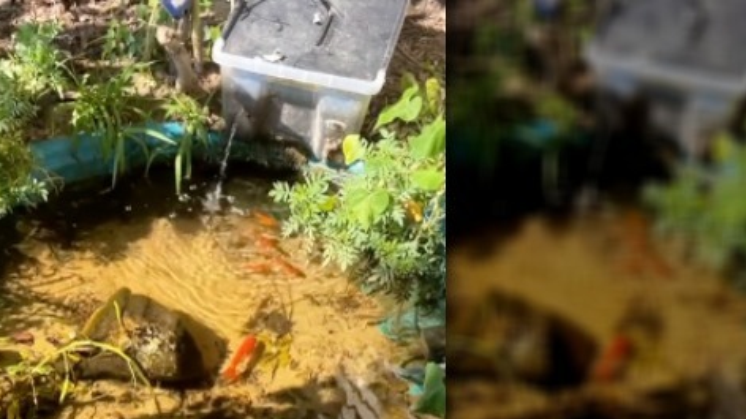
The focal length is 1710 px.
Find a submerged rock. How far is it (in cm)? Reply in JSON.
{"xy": [141, 342], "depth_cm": 314.6}
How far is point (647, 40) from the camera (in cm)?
132.7
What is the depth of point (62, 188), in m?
3.463
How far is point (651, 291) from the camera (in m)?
1.335
